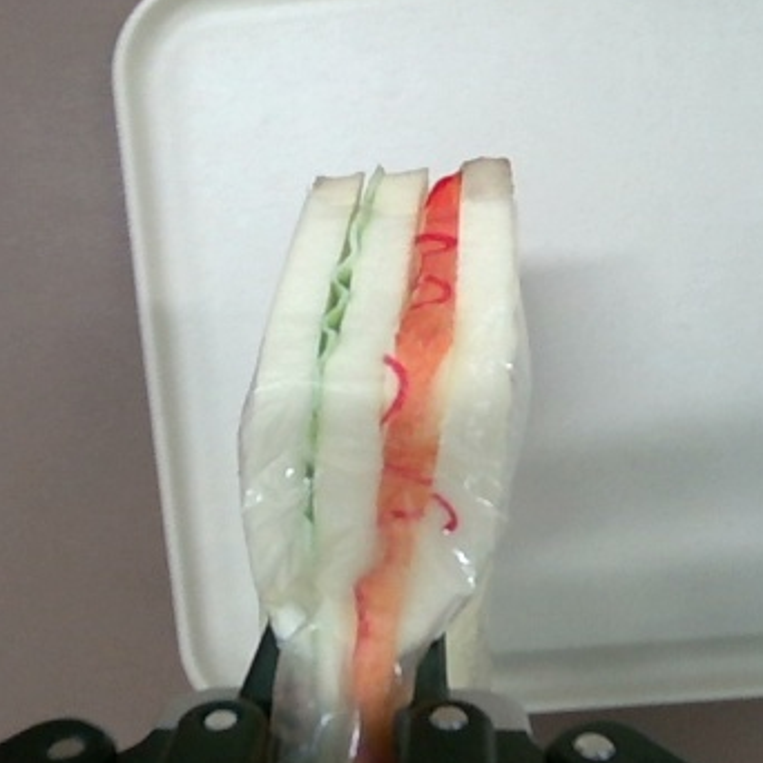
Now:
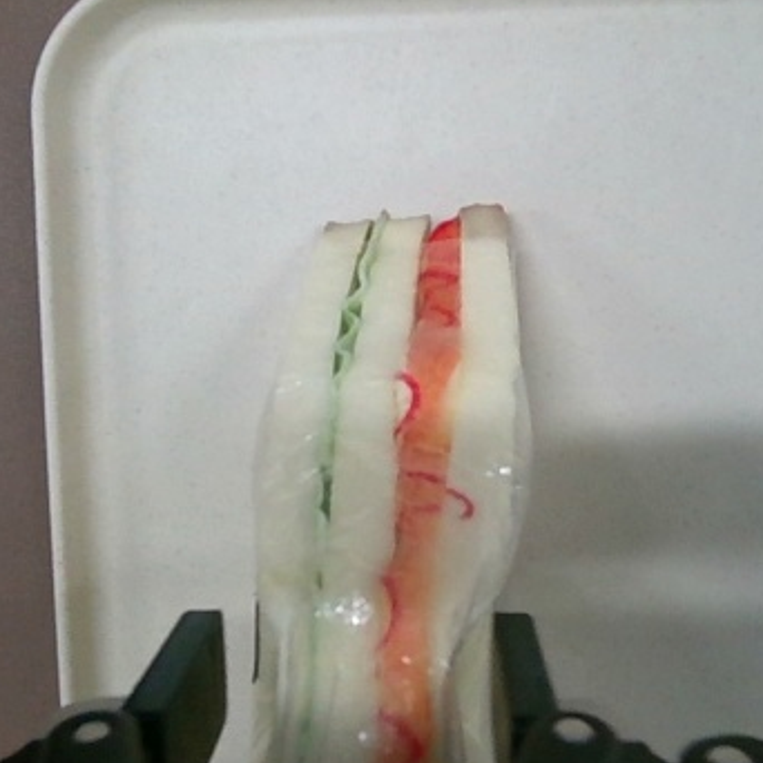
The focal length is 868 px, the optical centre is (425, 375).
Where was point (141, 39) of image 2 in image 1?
[191, 31]
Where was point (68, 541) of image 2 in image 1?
[170, 413]
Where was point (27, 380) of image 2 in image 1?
[124, 298]
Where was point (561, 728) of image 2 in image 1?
on the gripper
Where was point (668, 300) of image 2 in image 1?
[597, 192]
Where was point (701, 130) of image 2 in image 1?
[610, 66]
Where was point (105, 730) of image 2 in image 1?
on the gripper
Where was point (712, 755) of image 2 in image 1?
on the gripper
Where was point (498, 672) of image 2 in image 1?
on the gripper
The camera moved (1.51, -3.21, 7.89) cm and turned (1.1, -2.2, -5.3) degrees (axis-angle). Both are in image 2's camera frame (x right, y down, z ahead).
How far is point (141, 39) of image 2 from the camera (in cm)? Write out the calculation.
Match in image 1: (191, 31)
Lens distortion: small
Corrected for the turn = (191, 31) rotated by (-1.1, 2.2, 5.3) degrees = (259, 35)
Shift in x = 259 - 141 = 118 px
Pixels from centre = 259 - 425 = -166 px
Depth = (focal length * move right - pixels from centre * move ahead) / shift = (868 * 1.51 - (-166) * 7.89) / 118 = (1310.68 - (-1309.74)) / 118 = 2620.42 / 118 = 22.2 cm
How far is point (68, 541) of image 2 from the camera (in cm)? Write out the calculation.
Match in image 1: (170, 413)
Lens distortion: small
Corrected for the turn = (170, 413) rotated by (-1.1, 2.2, 5.3) degrees = (202, 407)
Shift in x = 202 - 68 = 134 px
Pixels from centre = 202 - 425 = -223 px
Depth = (focal length * move right - pixels from centre * move ahead) / shift = (868 * 1.51 - (-223) * 7.89) / 134 = (1310.68 - (-1759.47)) / 134 = 3070.15 / 134 = 22.9 cm
